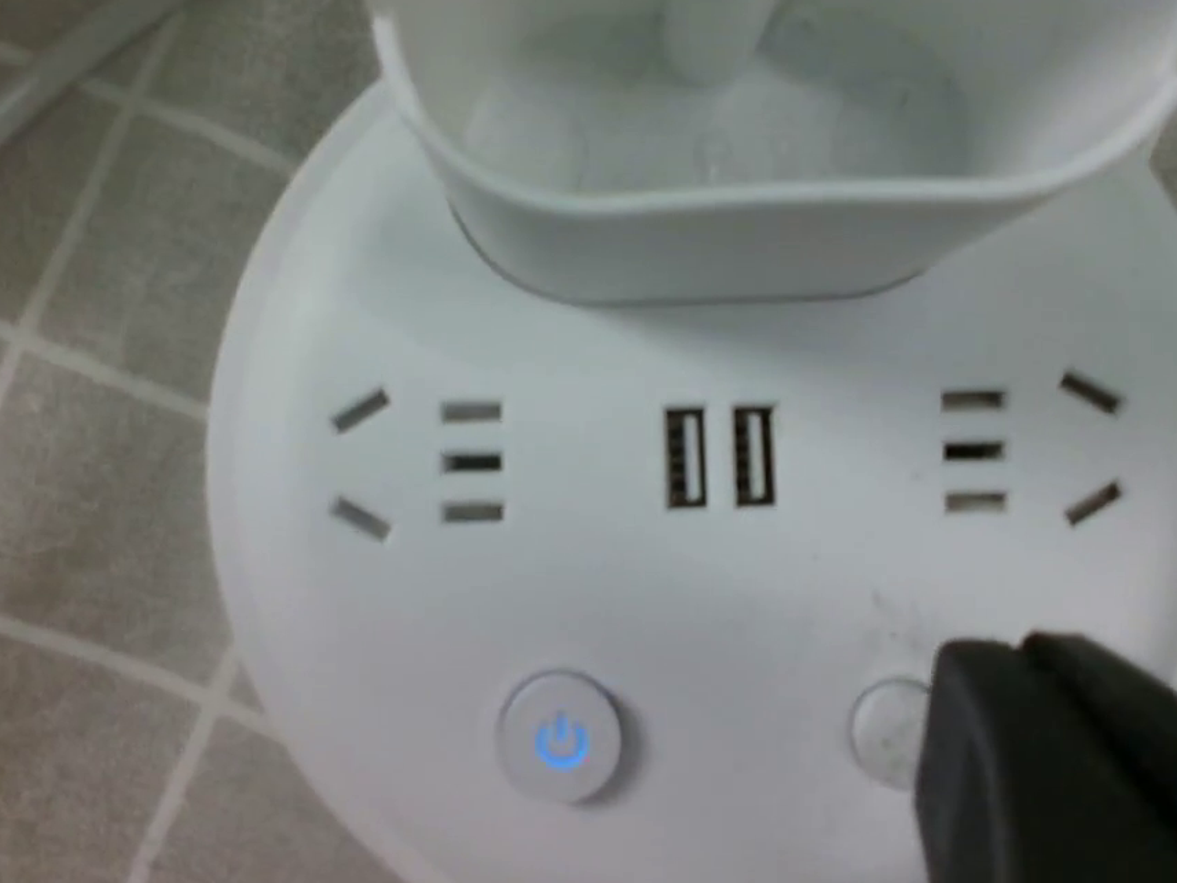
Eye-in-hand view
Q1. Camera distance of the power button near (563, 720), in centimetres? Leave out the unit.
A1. 15.4

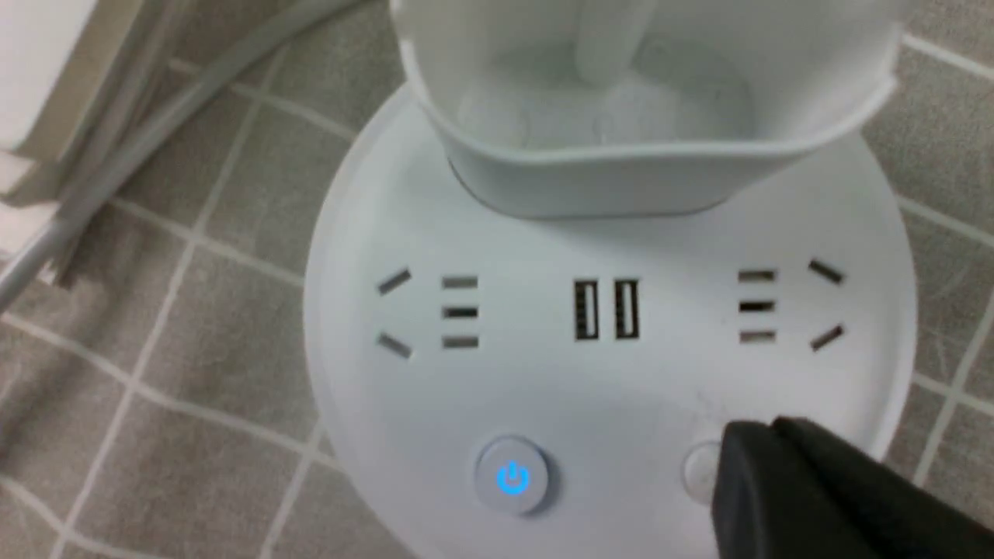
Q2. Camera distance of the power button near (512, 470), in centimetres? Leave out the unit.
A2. 14.6

